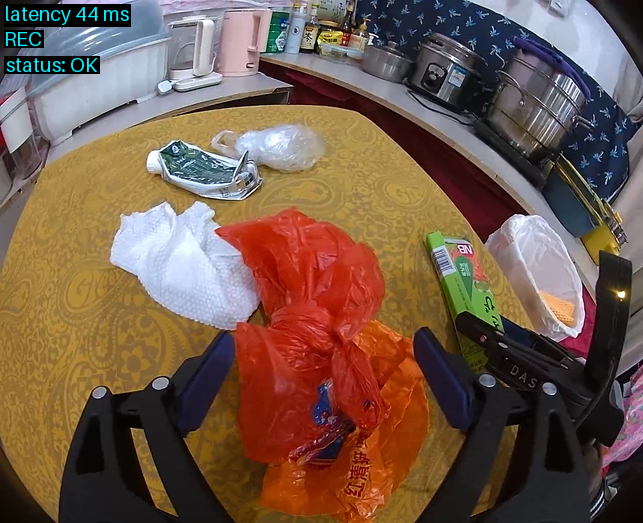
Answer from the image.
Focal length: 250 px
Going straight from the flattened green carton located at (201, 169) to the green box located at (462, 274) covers 288 millimetres.
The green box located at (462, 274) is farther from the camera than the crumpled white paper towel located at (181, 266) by 38 millimetres.
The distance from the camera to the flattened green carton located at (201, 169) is 232 millimetres.
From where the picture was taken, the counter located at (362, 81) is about 574 millimetres away.
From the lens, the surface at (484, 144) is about 524 millimetres away.
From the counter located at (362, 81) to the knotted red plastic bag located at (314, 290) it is 706 millimetres.
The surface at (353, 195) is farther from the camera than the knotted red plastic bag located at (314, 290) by 145 millimetres.
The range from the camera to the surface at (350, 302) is 130 millimetres.
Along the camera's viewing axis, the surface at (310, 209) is 246 millimetres out.
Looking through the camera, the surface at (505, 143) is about 492 millimetres away.
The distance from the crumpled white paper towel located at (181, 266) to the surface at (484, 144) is 739 millimetres.
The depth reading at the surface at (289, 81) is 637 millimetres.
